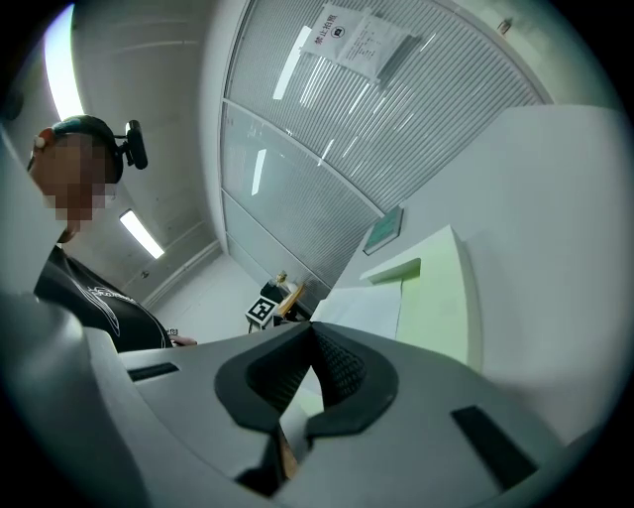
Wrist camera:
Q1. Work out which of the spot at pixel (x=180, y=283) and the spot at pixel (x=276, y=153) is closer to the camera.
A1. spot at pixel (x=276, y=153)

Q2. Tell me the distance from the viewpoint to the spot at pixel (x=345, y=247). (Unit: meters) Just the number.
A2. 1.26

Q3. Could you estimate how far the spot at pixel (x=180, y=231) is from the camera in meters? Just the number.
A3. 2.87

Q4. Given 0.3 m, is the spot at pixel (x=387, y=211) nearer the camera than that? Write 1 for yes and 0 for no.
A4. 0

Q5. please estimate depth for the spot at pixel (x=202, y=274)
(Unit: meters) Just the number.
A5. 3.22

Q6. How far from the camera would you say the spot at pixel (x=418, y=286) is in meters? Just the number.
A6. 0.25

